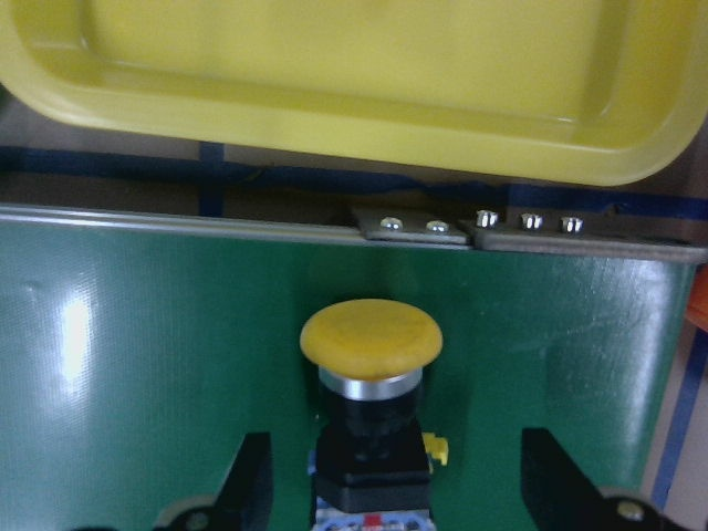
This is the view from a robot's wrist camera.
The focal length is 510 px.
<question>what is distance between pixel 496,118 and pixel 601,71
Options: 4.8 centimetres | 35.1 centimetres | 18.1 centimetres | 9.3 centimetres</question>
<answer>4.8 centimetres</answer>
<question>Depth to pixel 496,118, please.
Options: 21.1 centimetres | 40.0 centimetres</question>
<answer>21.1 centimetres</answer>
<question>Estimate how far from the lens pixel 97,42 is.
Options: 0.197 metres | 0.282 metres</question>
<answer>0.197 metres</answer>
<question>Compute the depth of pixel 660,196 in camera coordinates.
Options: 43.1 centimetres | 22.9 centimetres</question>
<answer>22.9 centimetres</answer>
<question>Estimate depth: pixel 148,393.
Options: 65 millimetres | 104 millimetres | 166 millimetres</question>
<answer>166 millimetres</answer>
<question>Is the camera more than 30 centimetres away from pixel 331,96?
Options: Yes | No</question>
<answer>No</answer>
